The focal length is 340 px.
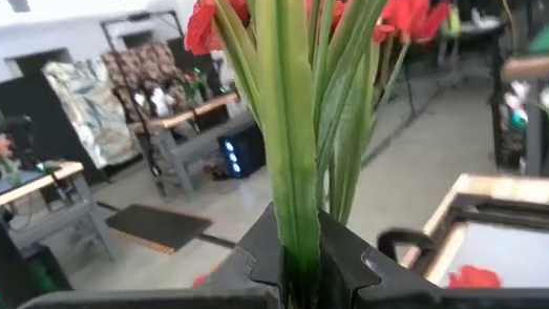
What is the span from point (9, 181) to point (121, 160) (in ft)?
9.33

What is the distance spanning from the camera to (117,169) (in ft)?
17.00

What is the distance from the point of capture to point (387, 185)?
8.734 ft

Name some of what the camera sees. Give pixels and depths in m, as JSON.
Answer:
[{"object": "red spray", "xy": [294, 169], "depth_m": 0.073}]

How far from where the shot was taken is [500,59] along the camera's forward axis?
3449 mm

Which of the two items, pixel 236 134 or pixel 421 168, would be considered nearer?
pixel 421 168

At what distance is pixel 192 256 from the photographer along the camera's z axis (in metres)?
2.43

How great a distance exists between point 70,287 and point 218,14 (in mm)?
2794

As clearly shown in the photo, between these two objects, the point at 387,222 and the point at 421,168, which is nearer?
the point at 387,222

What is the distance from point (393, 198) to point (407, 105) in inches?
87.66

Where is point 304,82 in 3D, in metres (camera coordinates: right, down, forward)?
(0.006, -0.014, 0.069)

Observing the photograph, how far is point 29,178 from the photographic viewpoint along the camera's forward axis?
2314 millimetres

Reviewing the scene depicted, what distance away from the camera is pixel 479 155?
270.9cm

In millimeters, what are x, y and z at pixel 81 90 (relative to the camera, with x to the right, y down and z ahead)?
(-2772, -910, 4780)

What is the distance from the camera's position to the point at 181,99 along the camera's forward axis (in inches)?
139.94

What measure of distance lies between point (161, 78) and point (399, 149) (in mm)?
2558

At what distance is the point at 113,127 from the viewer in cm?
505.1

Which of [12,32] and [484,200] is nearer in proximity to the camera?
[484,200]
